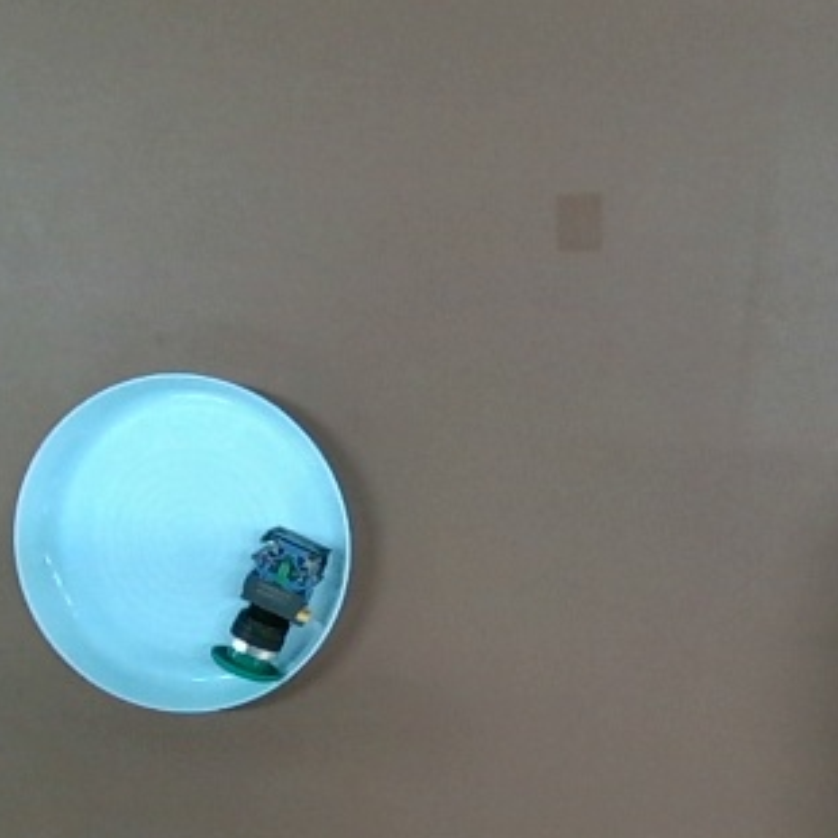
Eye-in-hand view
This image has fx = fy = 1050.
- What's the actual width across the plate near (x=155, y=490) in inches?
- 7.2 in
